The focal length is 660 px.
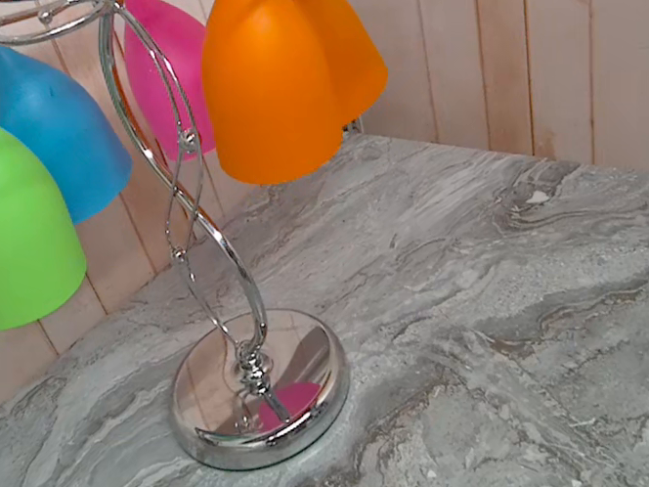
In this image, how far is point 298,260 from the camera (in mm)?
668

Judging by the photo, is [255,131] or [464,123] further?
[464,123]

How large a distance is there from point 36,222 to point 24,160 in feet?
0.108

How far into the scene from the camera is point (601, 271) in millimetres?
563

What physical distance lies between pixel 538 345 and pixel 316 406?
17.3 centimetres

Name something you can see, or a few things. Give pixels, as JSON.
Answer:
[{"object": "wine glass rack", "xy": [275, 392]}]

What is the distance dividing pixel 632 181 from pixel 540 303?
0.613 feet

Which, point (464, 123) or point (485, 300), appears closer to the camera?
point (485, 300)

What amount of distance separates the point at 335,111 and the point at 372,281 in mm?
232

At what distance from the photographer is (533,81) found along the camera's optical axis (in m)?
0.757

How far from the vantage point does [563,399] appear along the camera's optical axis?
471 millimetres

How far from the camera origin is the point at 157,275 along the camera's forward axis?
70.3 cm

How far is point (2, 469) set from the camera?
532 mm

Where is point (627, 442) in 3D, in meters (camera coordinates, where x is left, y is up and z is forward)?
(-0.188, -0.115, 0.435)

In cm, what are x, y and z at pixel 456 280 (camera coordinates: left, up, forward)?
(-11.4, -2.9, 59.3)

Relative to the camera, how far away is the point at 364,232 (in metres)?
0.684

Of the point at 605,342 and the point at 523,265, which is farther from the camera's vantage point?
the point at 523,265

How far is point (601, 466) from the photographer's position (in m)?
0.426
